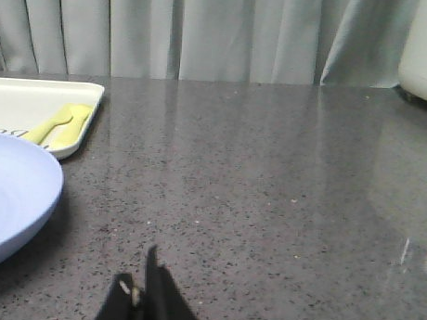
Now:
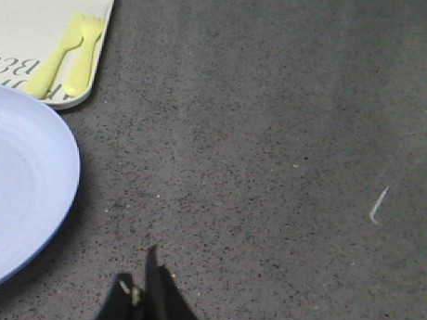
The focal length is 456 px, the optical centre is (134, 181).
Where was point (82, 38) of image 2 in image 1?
[71, 117]
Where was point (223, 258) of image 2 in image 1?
[226, 272]
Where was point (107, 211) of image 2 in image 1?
[91, 234]
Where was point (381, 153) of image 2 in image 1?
[381, 192]
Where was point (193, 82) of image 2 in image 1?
[180, 146]
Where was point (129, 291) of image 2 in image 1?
on the gripper
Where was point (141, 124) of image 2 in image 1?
[129, 172]
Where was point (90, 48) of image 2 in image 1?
[79, 123]
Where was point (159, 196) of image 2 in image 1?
[149, 222]
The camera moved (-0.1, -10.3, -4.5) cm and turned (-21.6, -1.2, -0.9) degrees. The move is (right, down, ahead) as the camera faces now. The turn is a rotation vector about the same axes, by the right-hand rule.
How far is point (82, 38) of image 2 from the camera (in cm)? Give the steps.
Same point in image 1: (71, 117)
Lens distortion: small
Corrected for the turn = (71, 117) rotated by (21.6, 1.2, 0.9) degrees = (75, -79)
Shift in y = -79 - 38 = -117 px
Pixels from centre = -79 - 181 = -260 px
Depth = (focal length · move down - pixels from centre · move ahead) / shift = (456 · (-10.3) - (-260) · (-4.5)) / (-117) = (-4696.8 - 1170) / (-117) = -5866.8 / (-117) = 50.1 cm
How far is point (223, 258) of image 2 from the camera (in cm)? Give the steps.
Same point in image 1: (226, 272)
Lens distortion: small
Corrected for the turn = (226, 272) rotated by (21.6, 1.2, 0.9) degrees = (236, 100)
Shift in y = 100 - 258 = -158 px
Pixels from centre = 100 - 181 = -81 px
Depth = (focal length · move down - pixels from centre · move ahead) / shift = (456 · (-10.3) - (-81) · (-4.5)) / (-158) = (-4696.8 - 364.5) / (-158) = -5061.3 / (-158) = 32.0 cm
